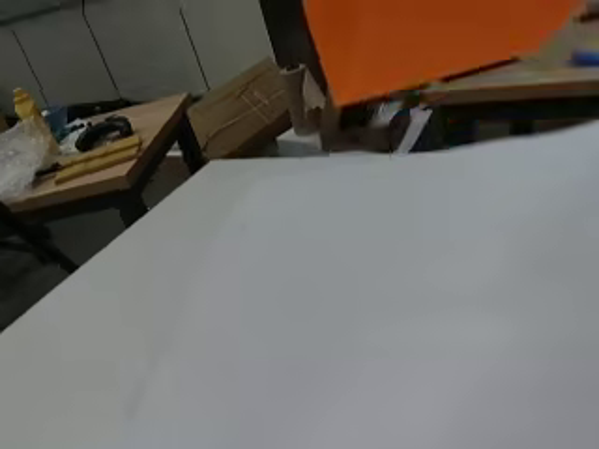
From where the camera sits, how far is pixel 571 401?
0.344 meters

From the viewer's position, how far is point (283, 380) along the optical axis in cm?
42.2

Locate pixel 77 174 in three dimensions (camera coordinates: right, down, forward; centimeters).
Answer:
(-47.1, -10.4, 120.0)

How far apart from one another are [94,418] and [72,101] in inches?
173.58

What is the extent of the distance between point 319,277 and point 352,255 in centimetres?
4.1

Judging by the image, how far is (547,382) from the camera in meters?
0.360

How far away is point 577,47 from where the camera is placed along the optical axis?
45.68 inches

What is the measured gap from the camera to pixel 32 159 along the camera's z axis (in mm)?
1215

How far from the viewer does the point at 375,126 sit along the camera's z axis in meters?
1.497

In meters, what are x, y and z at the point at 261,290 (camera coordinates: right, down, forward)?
(-0.038, 0.062, 0.526)

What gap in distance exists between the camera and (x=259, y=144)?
135.88 inches

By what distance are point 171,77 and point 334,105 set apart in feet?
9.817

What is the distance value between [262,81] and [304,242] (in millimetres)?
3317

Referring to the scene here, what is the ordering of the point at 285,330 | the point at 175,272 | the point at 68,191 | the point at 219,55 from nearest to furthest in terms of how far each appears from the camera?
the point at 285,330
the point at 175,272
the point at 68,191
the point at 219,55

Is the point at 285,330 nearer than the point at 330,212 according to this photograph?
Yes

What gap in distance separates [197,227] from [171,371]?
238mm

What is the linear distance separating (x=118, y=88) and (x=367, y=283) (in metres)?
4.191

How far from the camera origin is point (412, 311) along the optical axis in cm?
44.7

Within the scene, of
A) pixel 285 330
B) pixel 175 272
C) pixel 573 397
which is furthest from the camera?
pixel 175 272

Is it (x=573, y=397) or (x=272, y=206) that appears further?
(x=272, y=206)

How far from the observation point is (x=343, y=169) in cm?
69.7

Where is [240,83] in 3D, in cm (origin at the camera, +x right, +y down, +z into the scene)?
(-39.4, -90.5, 363.4)

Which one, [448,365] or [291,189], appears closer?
[448,365]
